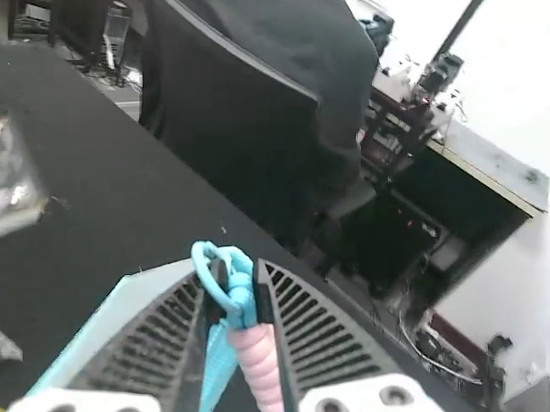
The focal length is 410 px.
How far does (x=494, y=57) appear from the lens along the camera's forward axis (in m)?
1.26

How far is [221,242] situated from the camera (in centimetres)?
47.5

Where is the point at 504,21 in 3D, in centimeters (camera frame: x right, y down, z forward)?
(67.1, -54.3, 122.2)

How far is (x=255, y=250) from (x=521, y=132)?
113.9 cm

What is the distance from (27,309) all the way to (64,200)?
0.443ft

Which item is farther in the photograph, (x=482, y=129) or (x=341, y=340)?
(x=482, y=129)

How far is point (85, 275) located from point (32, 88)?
1.048ft

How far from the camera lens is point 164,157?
0.55 meters

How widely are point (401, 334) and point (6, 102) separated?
1361mm

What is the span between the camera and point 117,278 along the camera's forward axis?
0.38 m

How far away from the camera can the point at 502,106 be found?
4.223 feet

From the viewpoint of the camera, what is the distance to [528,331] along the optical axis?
1393mm

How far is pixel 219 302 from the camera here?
0.12 meters

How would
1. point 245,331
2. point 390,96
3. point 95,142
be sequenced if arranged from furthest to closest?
point 390,96 → point 95,142 → point 245,331

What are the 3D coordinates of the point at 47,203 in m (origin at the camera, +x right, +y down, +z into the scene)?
(-0.226, -0.002, 0.407)

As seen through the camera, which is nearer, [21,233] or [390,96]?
[21,233]

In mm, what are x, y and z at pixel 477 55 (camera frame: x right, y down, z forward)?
(623, -463, 1286)

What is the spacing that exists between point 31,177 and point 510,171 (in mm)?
1261

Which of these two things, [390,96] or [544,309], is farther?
[544,309]

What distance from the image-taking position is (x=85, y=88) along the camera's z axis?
0.60 meters

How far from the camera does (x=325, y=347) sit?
0.09 meters

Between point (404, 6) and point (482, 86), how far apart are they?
0.35m

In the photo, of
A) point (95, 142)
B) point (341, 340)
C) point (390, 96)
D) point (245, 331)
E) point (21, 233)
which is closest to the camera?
point (341, 340)
